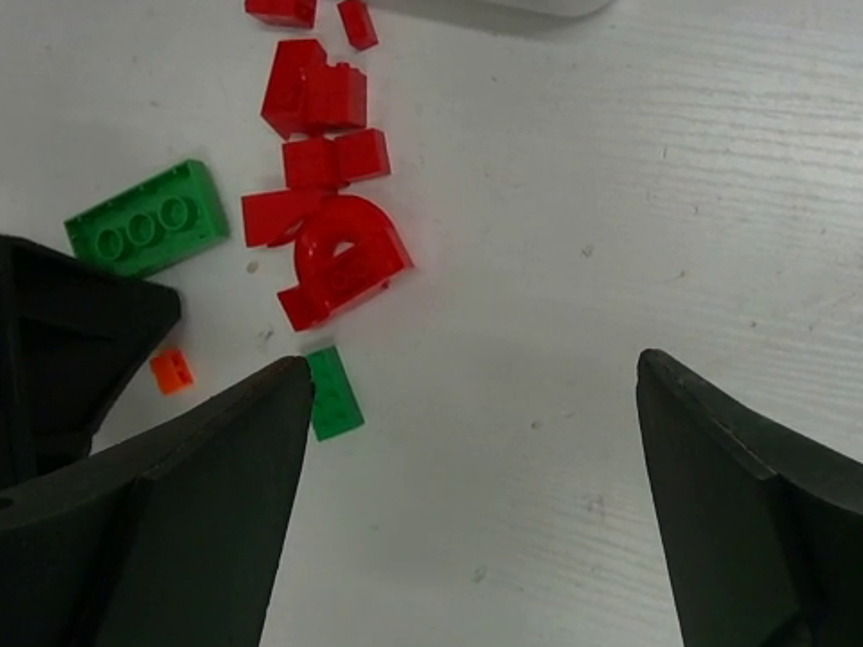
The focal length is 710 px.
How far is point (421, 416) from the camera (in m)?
0.26
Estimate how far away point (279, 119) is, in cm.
25.2
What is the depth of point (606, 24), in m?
0.24
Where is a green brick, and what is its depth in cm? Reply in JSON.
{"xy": [168, 218], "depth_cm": 27.3}
